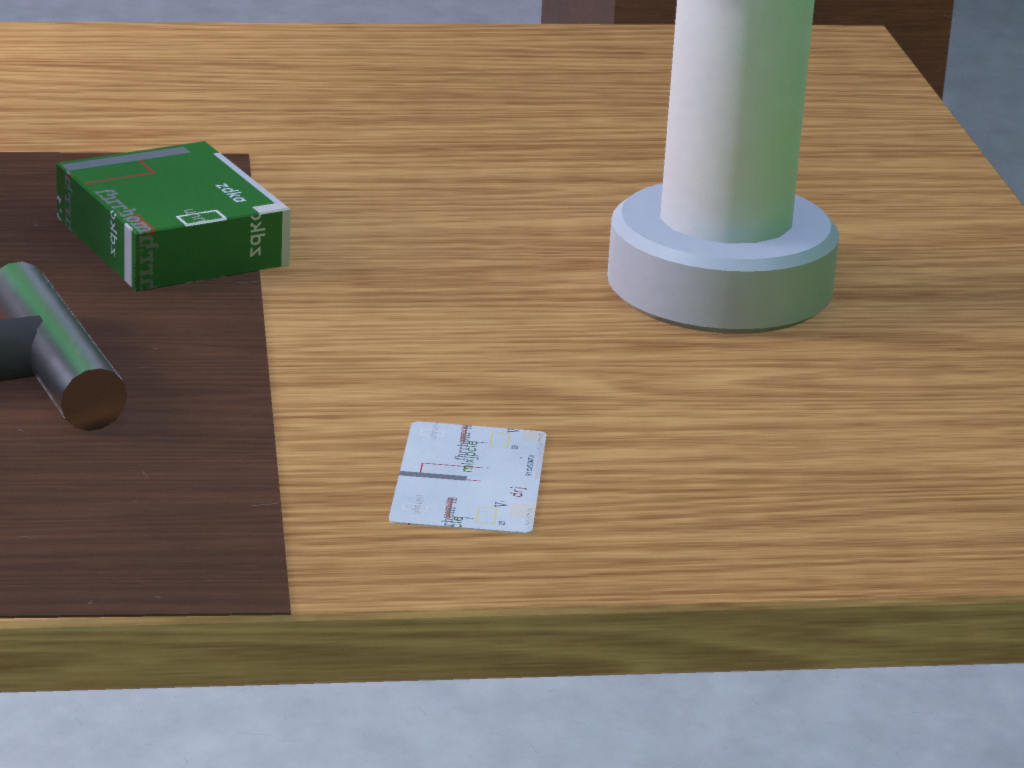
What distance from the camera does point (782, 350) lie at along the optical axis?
1.266m

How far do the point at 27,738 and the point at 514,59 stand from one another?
929 mm

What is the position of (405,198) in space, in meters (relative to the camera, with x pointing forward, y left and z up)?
(1.401, 0.050, 0.088)

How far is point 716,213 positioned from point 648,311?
5.2cm

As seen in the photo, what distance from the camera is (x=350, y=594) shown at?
1.057 metres

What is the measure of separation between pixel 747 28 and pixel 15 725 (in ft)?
4.138

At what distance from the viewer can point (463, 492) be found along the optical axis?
1131 millimetres

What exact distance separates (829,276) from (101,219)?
320 millimetres

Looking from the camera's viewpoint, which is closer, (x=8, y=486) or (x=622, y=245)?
(x=8, y=486)

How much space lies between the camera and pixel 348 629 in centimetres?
104.7

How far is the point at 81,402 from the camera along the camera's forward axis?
45.46 inches

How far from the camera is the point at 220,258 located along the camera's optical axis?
1298 mm

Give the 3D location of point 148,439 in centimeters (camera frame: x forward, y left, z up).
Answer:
(115.7, 14.2, -2.2)

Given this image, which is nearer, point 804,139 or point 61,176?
point 61,176

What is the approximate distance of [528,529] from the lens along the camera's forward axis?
1.107 meters

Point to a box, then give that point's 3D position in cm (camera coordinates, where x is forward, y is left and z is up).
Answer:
[172, 215], at (129.1, 14.8, 7.3)

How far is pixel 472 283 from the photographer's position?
1.314 m

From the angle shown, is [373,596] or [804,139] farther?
[804,139]
